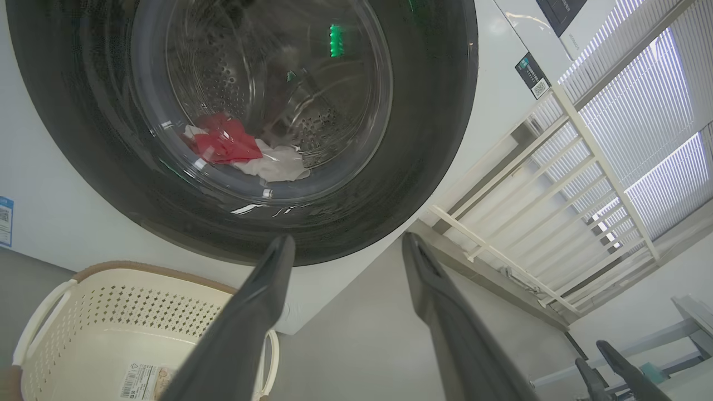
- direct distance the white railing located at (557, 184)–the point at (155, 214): 2.013 meters
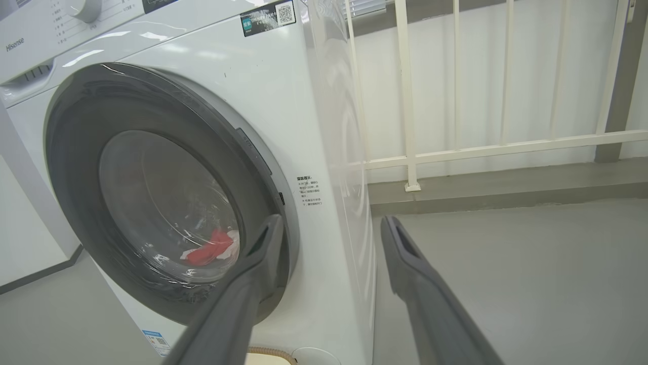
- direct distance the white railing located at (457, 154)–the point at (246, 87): 1.144 meters
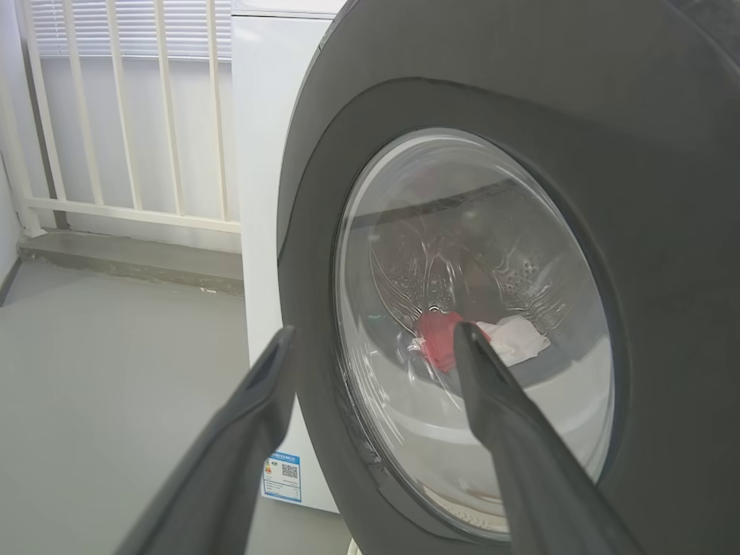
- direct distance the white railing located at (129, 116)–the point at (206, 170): 0.338 meters
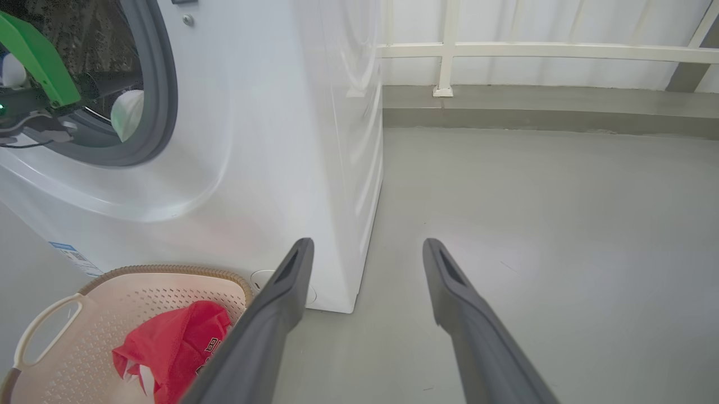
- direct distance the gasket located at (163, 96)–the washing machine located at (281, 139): 0.127 meters
